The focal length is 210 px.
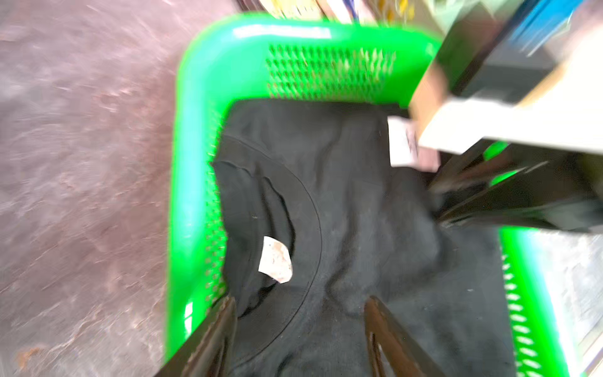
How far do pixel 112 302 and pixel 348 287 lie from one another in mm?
217

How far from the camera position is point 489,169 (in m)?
0.17

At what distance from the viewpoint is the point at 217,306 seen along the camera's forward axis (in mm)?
85

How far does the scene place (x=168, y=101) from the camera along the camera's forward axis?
252mm

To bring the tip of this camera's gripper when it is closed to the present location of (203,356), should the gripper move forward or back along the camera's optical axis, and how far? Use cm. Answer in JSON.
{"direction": "back", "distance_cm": 2.7}

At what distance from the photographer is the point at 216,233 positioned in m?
0.16

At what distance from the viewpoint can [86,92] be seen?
241mm

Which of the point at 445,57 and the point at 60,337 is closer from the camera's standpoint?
the point at 445,57

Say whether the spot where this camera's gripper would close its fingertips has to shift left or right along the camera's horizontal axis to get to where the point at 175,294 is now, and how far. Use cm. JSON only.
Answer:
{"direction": "left", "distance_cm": 7.2}

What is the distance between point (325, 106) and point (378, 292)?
6.83 inches

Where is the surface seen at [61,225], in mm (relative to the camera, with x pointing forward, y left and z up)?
(205, 232, -35)

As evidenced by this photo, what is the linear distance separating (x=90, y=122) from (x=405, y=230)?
0.35m

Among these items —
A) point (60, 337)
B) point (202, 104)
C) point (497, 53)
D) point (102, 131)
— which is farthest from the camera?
point (102, 131)

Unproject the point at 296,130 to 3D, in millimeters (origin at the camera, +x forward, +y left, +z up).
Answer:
(211, 3, 52)

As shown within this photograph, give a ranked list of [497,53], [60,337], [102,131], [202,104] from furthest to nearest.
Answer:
1. [102,131]
2. [60,337]
3. [202,104]
4. [497,53]

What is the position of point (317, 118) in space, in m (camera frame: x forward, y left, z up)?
(0.217, -0.018, 0.066)

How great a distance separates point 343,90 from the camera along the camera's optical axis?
0.753 ft

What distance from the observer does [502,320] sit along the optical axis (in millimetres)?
170

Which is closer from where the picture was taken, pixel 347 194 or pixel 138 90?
pixel 347 194

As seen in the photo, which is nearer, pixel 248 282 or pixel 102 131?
pixel 248 282

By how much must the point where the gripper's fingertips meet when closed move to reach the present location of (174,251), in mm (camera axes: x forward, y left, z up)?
(31, 75, 14)

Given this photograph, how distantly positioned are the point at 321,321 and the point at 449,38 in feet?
0.62

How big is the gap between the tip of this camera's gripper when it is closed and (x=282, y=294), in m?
0.09

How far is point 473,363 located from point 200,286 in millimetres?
213

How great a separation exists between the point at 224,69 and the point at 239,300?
176 millimetres

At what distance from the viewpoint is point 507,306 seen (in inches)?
6.80

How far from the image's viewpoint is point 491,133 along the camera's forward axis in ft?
0.33
